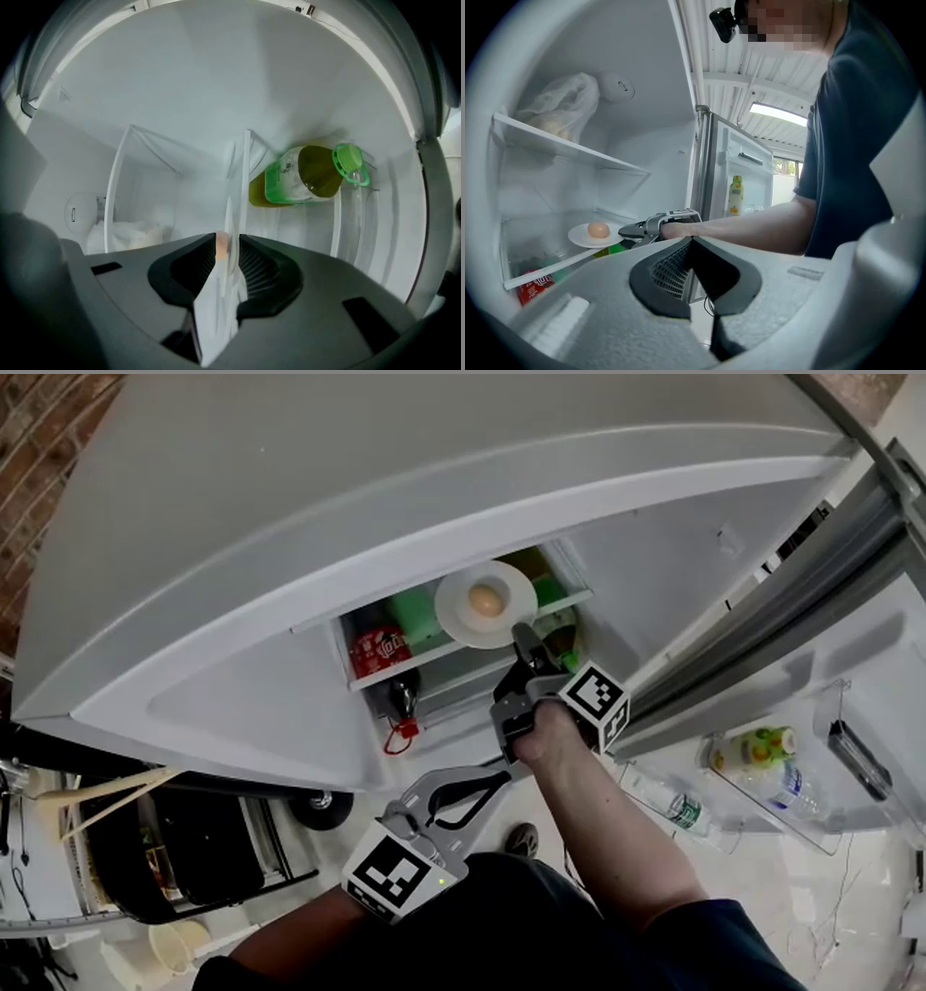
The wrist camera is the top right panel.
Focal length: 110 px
farthest of point 772,134 and point 606,145 = point 772,134
farthest of point 704,137 and point 706,225 = point 704,137
farthest of point 633,171 and point 779,102 = point 779,102
distance from camera to point 772,145 = 2.652 meters
